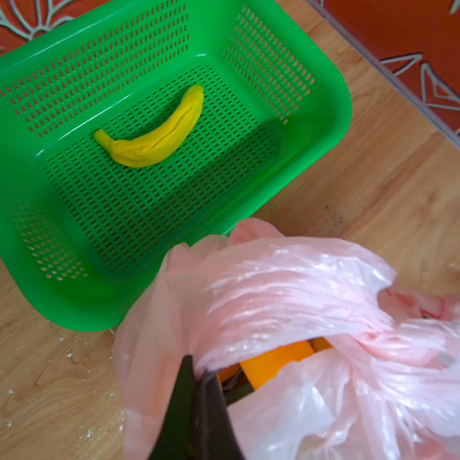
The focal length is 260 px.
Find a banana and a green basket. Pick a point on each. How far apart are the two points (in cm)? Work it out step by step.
Banana: pixel (149, 149), depth ≈ 31.2 cm
Green basket: pixel (83, 221), depth ≈ 31.8 cm
Offset across the image ≈ 11.6 cm
Depth offset = 31.8 - 31.2 = 0.6 cm
Straight-line distance = sqrt(offset across the image^2 + depth offset^2) = sqrt(11.6^2 + 0.6^2) = 11.6 cm
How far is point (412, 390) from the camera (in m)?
0.119
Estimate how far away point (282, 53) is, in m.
0.309
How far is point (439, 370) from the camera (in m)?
0.120
